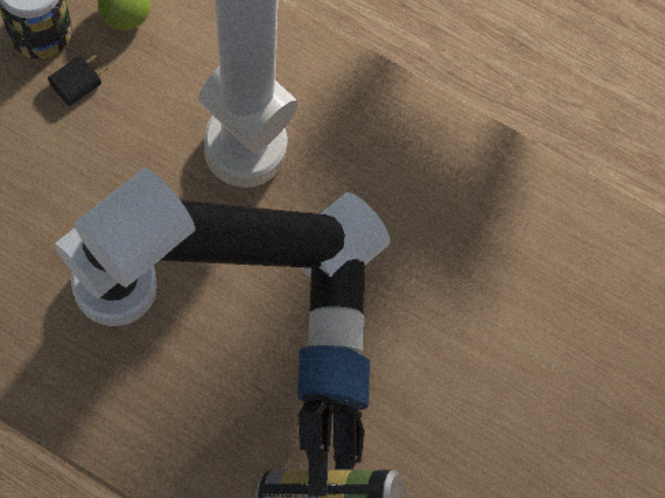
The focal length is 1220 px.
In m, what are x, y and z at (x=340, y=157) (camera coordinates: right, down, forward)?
(0.009, -0.102, 1.372)

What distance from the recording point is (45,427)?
123.9 cm

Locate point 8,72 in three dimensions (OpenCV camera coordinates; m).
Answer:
(-0.365, -0.199, 1.367)

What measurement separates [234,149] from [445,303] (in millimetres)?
282

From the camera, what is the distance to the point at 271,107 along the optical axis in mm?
1213

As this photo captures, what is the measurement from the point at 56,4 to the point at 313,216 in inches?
15.44

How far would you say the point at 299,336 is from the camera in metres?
1.298

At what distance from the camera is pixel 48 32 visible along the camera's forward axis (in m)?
1.323

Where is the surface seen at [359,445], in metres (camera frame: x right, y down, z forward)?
(0.027, 0.191, 1.181)

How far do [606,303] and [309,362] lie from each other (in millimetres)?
390

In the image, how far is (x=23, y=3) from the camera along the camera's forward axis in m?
1.282

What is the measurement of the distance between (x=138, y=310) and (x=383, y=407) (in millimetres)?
276

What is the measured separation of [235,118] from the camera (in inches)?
48.11

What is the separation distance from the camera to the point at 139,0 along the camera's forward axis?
53.46 inches

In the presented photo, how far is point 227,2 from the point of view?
1005 mm

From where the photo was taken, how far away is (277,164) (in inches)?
52.33
